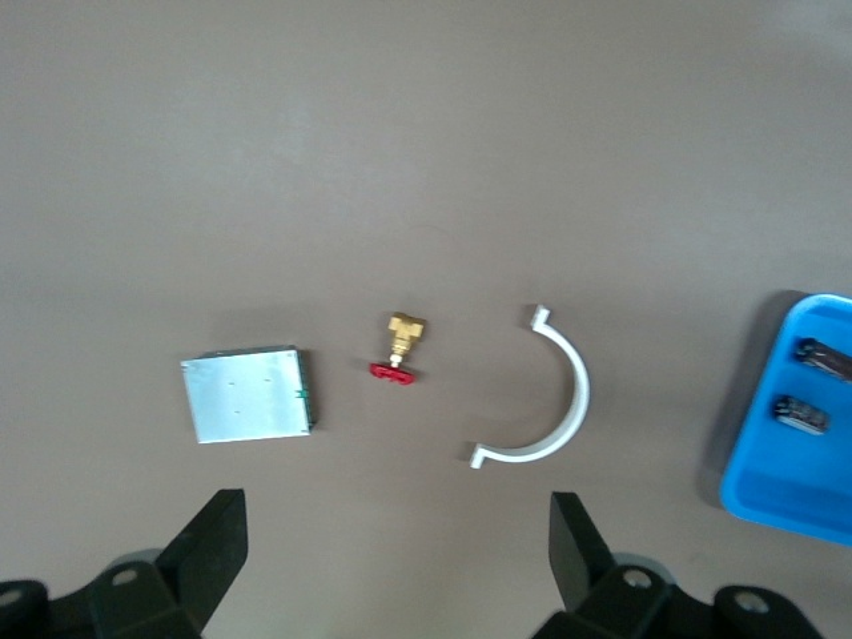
Measured sideways from the fingers, the position of the white curved plastic clip is 16.8 centimeters right.
The approach depth from the fingertips to the white curved plastic clip is about 40.2 centimeters.
